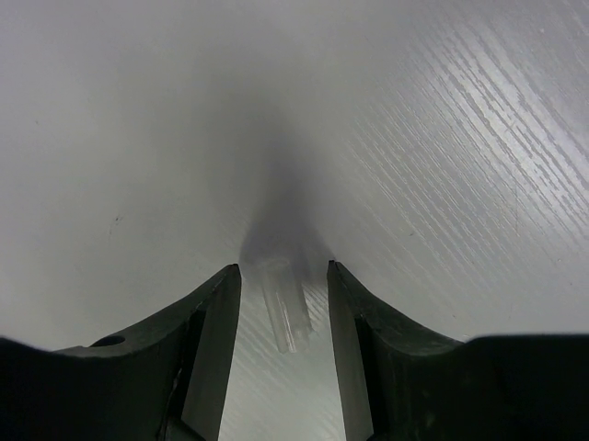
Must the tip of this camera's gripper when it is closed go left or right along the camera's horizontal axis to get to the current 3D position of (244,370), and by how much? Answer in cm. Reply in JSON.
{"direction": "left", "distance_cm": 2.0}

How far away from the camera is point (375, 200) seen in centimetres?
14.0

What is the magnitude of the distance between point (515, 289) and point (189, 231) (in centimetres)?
13.6

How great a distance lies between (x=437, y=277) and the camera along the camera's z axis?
14.5cm

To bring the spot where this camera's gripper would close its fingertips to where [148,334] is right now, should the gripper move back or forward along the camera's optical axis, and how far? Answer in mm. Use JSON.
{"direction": "back", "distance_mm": 73}

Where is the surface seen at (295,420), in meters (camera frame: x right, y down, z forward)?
(0.000, 0.099, 0.182)

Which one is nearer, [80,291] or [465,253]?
[465,253]

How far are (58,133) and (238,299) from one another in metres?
0.107

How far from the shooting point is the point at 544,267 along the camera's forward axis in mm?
136

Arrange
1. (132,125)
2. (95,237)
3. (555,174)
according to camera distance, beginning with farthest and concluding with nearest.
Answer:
(95,237) → (132,125) → (555,174)

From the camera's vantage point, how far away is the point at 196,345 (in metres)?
0.079

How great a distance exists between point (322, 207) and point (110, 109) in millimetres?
95

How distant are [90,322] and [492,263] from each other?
0.191 meters

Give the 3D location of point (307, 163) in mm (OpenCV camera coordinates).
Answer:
(4, -23, 140)

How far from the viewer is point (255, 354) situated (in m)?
0.173

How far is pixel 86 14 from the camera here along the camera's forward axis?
0.449ft

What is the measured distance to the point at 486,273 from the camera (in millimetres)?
141

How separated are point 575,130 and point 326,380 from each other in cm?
14.2

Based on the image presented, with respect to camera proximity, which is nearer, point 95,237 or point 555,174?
point 555,174

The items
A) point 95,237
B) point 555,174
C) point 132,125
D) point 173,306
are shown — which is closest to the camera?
point 173,306

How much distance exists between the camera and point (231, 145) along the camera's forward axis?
0.143 metres

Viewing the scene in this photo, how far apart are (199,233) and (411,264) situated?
3.55 inches

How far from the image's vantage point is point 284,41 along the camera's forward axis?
0.128m

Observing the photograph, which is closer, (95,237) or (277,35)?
(277,35)

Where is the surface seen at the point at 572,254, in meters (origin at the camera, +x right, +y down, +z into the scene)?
(0.102, 0.011, 0.133)

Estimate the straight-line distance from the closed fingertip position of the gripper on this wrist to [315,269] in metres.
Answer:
0.014

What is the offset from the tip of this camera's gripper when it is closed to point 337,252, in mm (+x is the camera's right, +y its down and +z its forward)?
(22, -7, 1)
